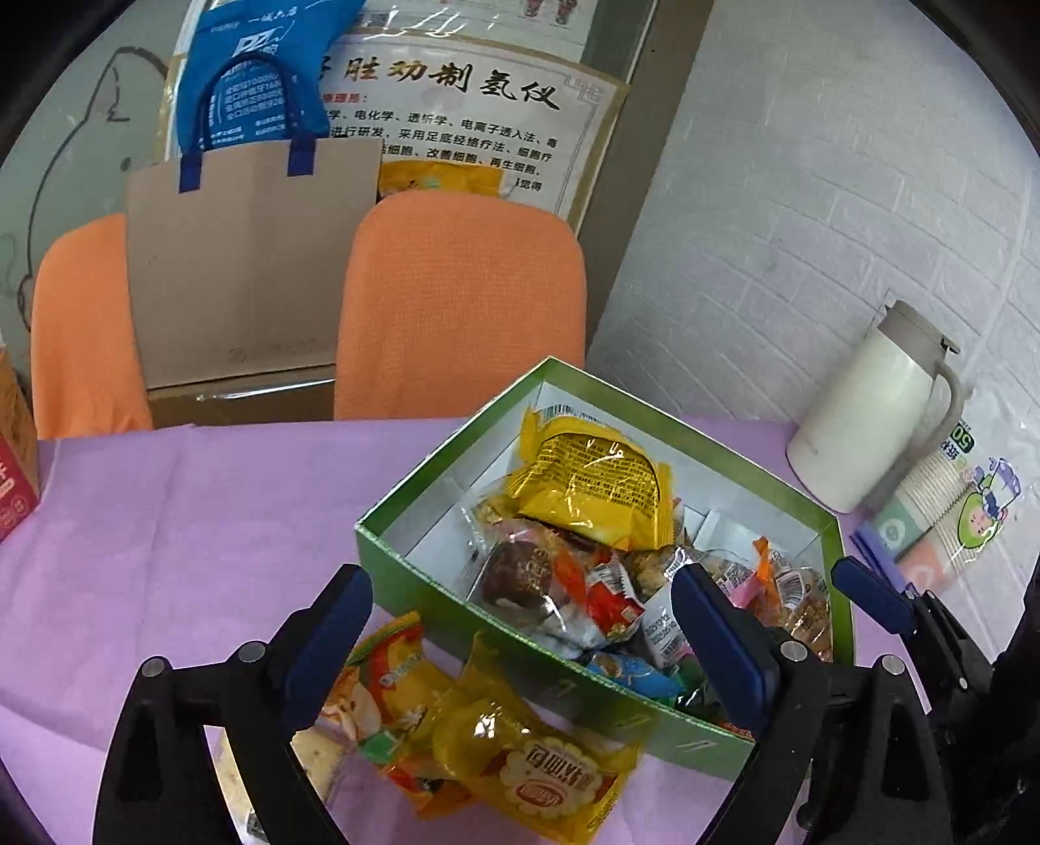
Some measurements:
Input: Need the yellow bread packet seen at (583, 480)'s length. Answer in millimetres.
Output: 92 mm
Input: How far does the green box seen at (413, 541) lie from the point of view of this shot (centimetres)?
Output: 22.8 cm
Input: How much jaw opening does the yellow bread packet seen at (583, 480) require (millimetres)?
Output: 60 mm
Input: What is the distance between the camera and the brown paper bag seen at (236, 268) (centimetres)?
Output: 43.0 cm
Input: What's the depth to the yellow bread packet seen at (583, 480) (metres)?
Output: 0.218 m
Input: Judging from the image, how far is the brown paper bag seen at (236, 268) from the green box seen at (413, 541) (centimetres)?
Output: 52.5 cm
